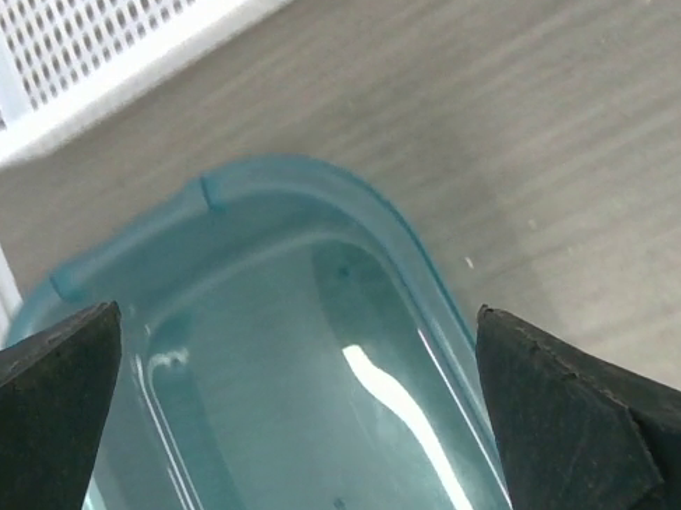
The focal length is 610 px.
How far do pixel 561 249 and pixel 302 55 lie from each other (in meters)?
0.173

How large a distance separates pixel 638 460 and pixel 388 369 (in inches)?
10.21

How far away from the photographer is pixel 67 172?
39.0 cm

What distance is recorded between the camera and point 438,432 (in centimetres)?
33.1

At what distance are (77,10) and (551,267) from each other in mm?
325

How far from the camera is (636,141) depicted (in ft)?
0.955

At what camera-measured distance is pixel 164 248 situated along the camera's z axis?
0.944 feet

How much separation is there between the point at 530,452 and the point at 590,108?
226 millimetres

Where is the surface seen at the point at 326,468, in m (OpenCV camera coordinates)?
(-0.009, 0.124, 0.352)

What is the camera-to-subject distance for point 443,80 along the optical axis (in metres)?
0.315

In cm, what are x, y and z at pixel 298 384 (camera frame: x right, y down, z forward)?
(-2.5, 7.6, 35.3)

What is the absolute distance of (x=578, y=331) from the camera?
1.003 feet

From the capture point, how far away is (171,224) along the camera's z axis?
27.6 cm

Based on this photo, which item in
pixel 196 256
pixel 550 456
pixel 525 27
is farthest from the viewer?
pixel 196 256

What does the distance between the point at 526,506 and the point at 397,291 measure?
214mm

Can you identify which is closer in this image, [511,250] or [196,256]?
[511,250]

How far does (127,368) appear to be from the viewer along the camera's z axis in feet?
1.274

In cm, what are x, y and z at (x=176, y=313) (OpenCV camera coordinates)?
(-10.3, 3.7, 37.3)

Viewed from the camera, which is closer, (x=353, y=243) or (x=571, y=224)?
(x=571, y=224)

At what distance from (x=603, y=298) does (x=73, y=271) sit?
26.2 cm

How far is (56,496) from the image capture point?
11.0cm

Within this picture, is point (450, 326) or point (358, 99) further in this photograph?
point (358, 99)

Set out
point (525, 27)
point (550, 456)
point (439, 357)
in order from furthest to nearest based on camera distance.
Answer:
point (439, 357) > point (525, 27) > point (550, 456)
